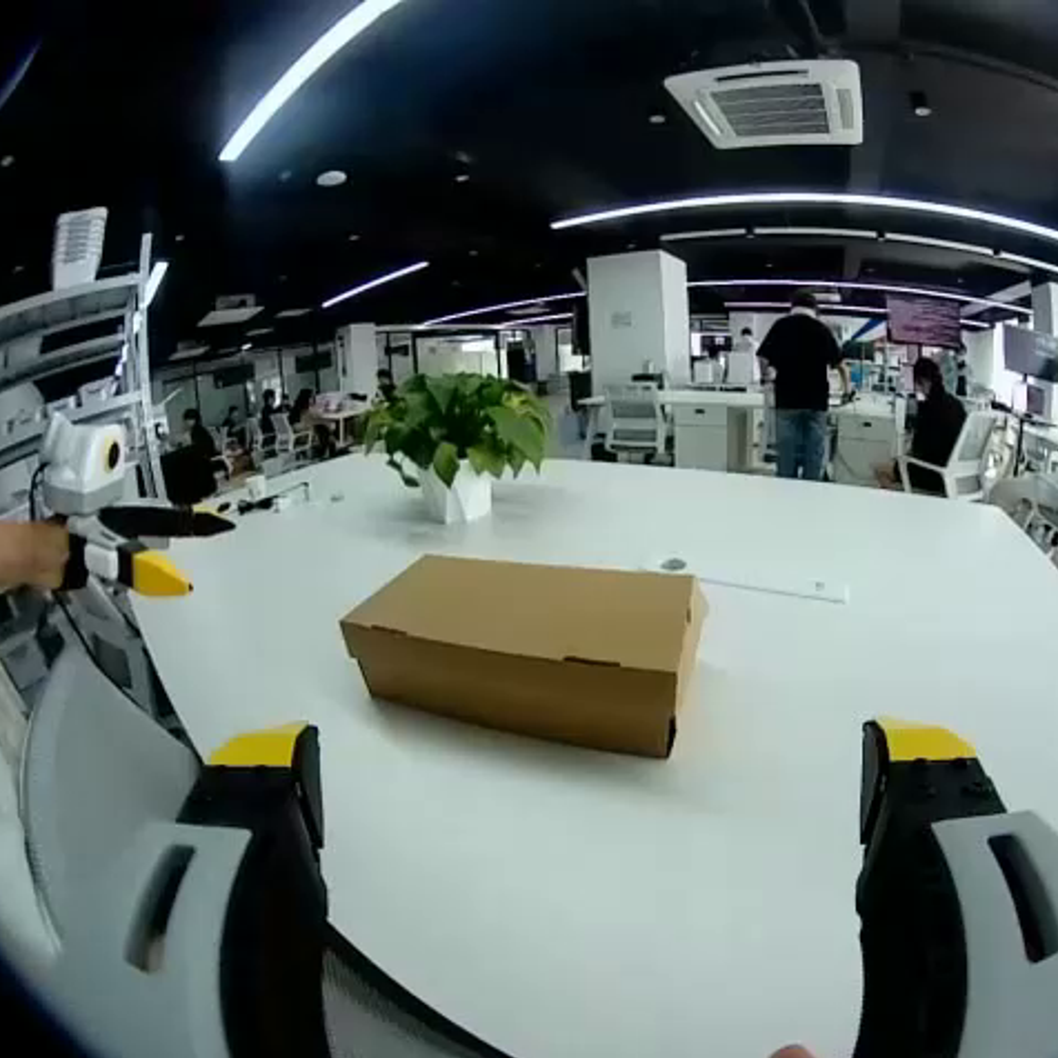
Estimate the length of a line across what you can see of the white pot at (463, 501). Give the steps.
True size ≈ 13.0 cm
Opposite edges: (426, 499), (489, 488)
Size in pixels = √((489 − 426)² + (499 − 488)²) = 64 px
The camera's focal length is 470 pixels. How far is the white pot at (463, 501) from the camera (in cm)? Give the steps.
Distance from the camera = focal length × true size ÷ size in pixels = 470 × 13.0 ÷ 64 = 95.5 cm
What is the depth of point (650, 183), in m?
3.25
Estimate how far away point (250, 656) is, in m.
0.46
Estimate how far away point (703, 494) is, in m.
1.00
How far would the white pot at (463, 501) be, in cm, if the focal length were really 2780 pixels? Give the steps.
Distance from the camera = focal length × true size ÷ size in pixels = 2780 × 13.0 ÷ 64 = 564.7 cm
